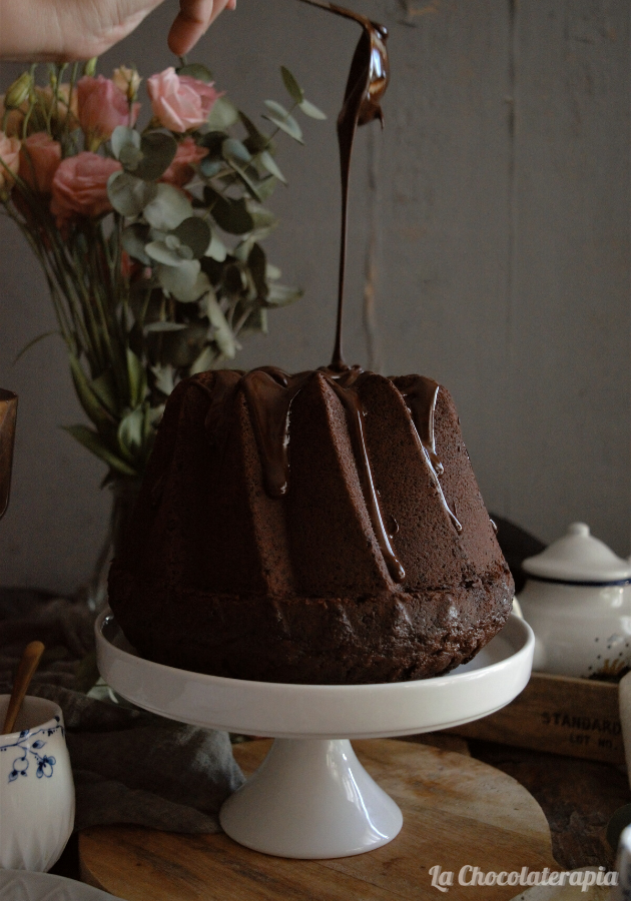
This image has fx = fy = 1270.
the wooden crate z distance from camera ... 962 mm
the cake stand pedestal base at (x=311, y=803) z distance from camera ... 825 mm
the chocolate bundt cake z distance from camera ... 755 mm
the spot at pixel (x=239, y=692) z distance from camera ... 711 mm
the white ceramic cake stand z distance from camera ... 715 mm
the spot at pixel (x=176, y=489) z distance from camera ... 789 mm
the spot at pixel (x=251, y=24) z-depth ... 1248 mm
